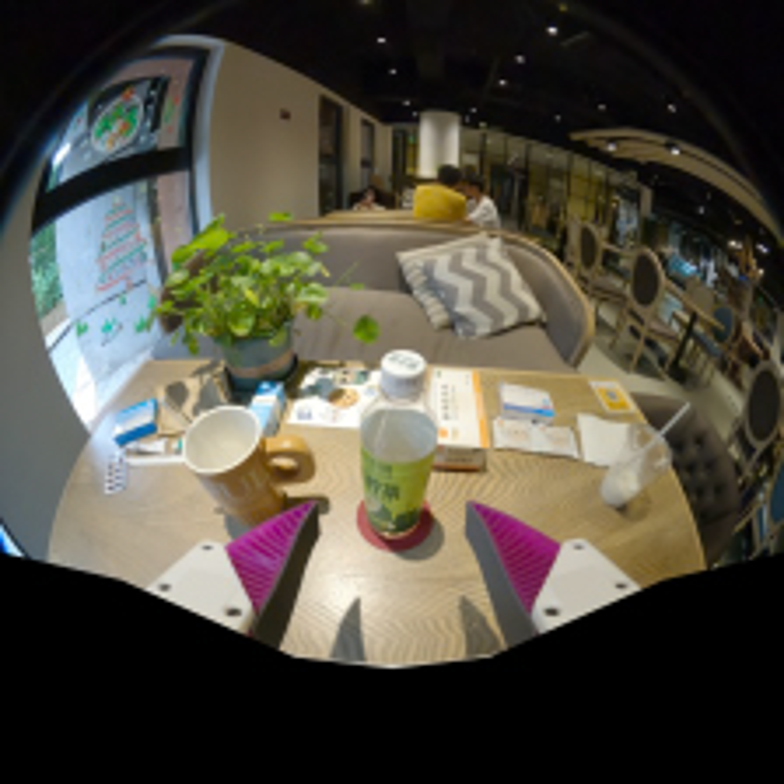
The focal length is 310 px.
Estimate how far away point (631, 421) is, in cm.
47.3
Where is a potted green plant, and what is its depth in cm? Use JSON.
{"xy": [243, 292], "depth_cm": 37.2}
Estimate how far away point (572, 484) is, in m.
0.374
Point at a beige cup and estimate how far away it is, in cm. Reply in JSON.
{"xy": [225, 446], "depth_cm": 29.7}
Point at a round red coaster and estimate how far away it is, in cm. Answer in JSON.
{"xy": [418, 533], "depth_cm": 32.6}
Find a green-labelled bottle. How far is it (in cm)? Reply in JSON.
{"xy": [397, 435], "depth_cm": 21.3}
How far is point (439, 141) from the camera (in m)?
3.589
